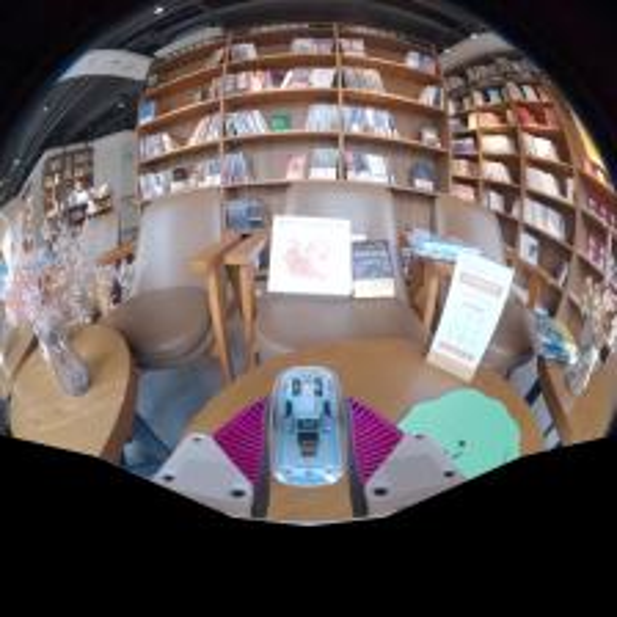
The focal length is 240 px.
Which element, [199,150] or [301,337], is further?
[199,150]

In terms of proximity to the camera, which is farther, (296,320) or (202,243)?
(202,243)

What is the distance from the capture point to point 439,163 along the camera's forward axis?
154.8cm

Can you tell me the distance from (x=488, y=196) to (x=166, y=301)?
3.293 meters

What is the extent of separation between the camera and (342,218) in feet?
2.964

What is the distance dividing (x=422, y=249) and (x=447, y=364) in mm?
371

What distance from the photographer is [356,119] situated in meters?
1.301

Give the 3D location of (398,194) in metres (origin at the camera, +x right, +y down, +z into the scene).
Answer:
(0.778, -0.989, 1.838)

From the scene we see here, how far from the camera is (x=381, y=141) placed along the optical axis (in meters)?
1.484

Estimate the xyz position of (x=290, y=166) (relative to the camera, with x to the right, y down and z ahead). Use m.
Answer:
(-0.147, -1.141, 1.715)

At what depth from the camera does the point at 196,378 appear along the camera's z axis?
1.072m

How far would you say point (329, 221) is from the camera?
0.861 meters

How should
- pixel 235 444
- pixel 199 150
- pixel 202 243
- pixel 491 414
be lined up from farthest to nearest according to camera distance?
pixel 199 150 > pixel 202 243 > pixel 491 414 > pixel 235 444

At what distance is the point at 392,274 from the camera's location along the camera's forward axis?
0.854 m

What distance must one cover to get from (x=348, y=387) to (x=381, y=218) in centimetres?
74.1

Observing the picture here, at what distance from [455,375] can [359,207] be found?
2.429 ft

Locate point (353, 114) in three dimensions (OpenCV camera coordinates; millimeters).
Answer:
(323, -1382, 1279)

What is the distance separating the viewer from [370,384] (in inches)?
14.84

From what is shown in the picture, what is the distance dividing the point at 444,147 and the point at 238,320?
2.093m

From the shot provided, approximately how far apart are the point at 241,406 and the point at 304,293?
0.574 m

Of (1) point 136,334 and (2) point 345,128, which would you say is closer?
(1) point 136,334

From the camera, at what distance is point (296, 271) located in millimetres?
863

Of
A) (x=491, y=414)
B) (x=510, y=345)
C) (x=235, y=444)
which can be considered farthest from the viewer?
(x=510, y=345)
